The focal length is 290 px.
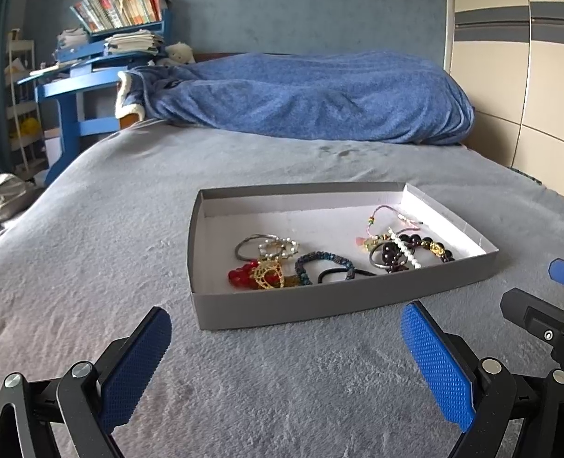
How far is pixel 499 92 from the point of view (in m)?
1.184

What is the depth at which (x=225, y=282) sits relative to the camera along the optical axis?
238 mm

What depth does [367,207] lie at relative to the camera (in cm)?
38.6

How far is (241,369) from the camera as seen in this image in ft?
0.541

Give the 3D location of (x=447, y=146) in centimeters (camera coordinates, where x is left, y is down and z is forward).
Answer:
(-65.4, -32.9, 96.7)

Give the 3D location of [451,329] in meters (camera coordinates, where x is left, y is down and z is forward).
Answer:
(-0.134, 0.080, 0.190)

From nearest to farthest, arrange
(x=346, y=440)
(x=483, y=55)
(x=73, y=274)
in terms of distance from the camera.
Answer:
1. (x=346, y=440)
2. (x=73, y=274)
3. (x=483, y=55)

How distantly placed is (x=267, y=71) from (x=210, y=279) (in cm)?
108.9

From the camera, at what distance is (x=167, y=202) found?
38.1 cm

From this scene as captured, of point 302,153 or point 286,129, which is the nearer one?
point 302,153

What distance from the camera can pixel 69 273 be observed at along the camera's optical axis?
224mm

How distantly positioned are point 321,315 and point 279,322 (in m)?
0.032

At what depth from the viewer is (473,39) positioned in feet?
4.191

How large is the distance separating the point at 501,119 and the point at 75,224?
1897 mm

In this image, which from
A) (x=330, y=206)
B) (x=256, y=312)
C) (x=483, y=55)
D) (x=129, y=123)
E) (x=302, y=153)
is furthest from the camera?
(x=483, y=55)

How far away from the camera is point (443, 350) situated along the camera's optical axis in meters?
0.074

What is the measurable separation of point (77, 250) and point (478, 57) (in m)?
2.142

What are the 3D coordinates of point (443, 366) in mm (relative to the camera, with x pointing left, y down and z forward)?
(-50, 43, 72)

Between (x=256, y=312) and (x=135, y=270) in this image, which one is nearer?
(x=256, y=312)

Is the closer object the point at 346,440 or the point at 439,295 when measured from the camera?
the point at 346,440

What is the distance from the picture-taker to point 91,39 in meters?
1.134

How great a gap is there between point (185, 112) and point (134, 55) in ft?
1.670

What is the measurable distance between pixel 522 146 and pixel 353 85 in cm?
102.7
